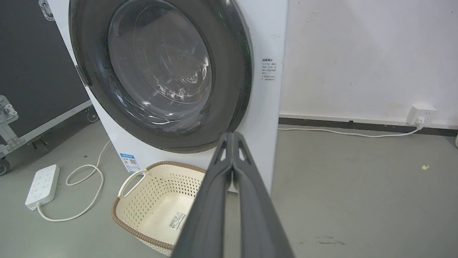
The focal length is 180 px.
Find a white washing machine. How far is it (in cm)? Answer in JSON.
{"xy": [177, 58], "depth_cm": 45.2}
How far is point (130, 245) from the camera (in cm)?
53.6
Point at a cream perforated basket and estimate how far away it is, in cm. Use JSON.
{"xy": [150, 210], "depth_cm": 61.6}
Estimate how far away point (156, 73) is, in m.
0.50
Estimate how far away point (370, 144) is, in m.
0.84
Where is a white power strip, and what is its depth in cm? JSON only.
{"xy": [42, 192], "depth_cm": 70.3}
